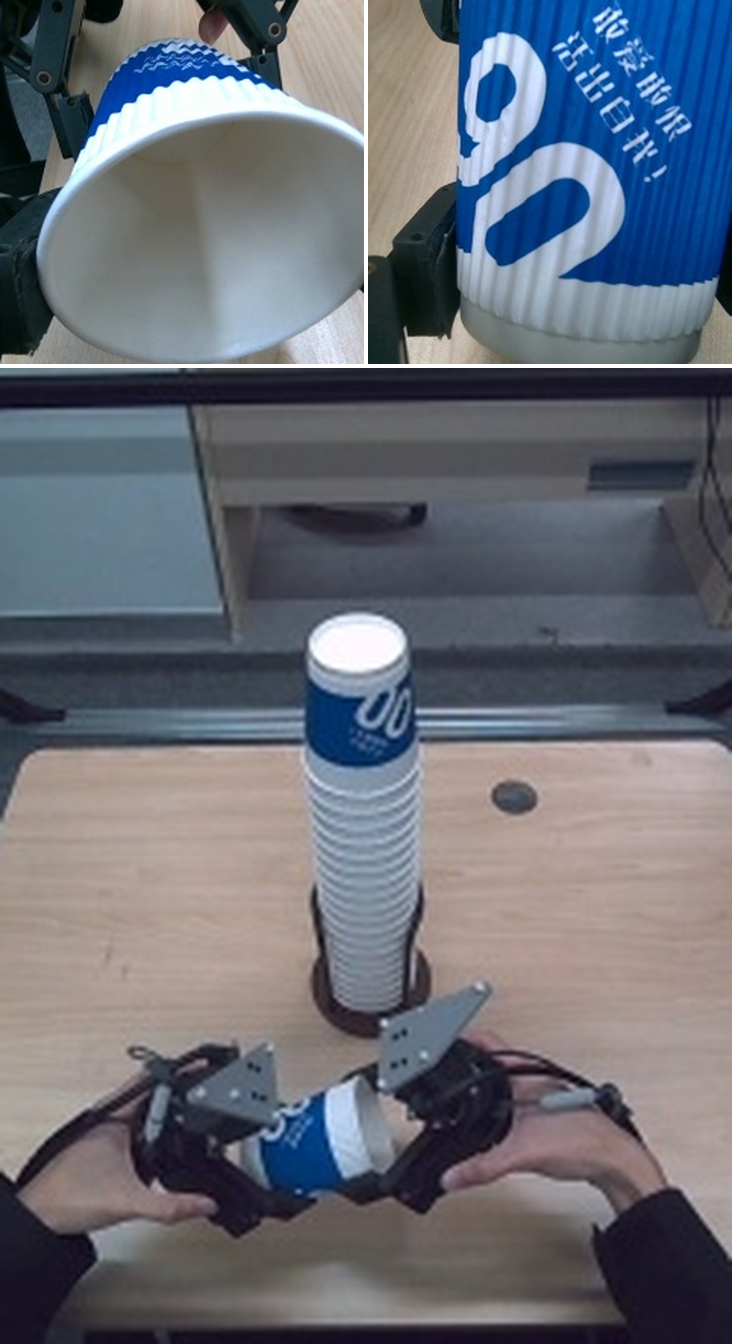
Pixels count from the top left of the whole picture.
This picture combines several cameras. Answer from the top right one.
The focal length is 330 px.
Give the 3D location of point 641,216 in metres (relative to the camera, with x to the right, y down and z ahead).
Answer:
(0.015, 0.006, 0.056)

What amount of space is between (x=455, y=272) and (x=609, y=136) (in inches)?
1.94

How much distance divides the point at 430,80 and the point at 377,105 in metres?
0.03

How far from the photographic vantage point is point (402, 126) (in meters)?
0.17

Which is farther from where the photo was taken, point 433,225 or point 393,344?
point 433,225

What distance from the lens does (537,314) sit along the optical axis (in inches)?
2.30

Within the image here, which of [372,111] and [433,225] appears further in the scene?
[372,111]

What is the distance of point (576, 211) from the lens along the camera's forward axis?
56 millimetres

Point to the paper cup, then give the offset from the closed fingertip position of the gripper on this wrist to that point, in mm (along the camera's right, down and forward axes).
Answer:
(588, 175), offset (-2, -9, -59)

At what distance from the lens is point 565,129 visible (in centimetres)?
5.4

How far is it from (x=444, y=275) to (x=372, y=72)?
0.499 feet

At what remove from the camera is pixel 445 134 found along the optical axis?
0.547 feet

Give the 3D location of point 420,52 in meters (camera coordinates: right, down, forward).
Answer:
(-0.073, -0.073, 0.183)

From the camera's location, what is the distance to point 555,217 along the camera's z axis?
5.6cm

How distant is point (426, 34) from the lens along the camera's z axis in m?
0.19

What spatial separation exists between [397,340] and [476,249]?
0.02 meters

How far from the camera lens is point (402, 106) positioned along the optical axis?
17.1 cm
